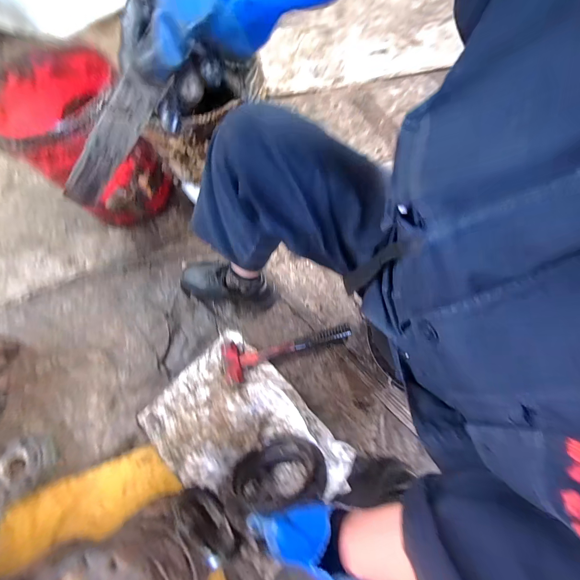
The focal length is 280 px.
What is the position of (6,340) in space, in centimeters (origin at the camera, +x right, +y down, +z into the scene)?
(-71.1, 12.5, 71.4)

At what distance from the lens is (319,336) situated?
71.8 centimetres

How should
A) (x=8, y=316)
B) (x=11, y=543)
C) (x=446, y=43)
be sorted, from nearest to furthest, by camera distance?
1. (x=11, y=543)
2. (x=8, y=316)
3. (x=446, y=43)

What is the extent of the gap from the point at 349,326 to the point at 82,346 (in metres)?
0.704

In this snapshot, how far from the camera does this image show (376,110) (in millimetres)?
945

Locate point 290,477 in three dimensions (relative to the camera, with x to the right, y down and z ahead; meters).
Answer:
(0.002, 0.404, 0.613)

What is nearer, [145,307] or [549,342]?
[549,342]

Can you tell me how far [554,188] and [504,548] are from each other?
0.895ft

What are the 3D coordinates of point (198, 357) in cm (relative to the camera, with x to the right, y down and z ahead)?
(-23.2, 17.2, 72.4)

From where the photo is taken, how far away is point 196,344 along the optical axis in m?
0.741

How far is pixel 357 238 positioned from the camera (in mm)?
407

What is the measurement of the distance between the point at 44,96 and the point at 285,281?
76.6cm

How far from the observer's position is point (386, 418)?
67.5 centimetres

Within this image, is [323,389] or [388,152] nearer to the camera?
[323,389]

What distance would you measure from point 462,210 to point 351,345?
22.36 inches

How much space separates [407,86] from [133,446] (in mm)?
1336

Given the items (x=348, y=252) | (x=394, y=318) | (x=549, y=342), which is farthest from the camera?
(x=348, y=252)

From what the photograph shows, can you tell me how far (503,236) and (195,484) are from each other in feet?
2.379

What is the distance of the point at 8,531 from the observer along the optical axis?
0.604 meters

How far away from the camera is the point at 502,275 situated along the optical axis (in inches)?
7.52

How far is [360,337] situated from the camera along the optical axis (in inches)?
28.39

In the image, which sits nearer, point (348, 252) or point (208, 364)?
point (348, 252)

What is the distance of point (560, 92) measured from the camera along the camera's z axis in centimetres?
14.7
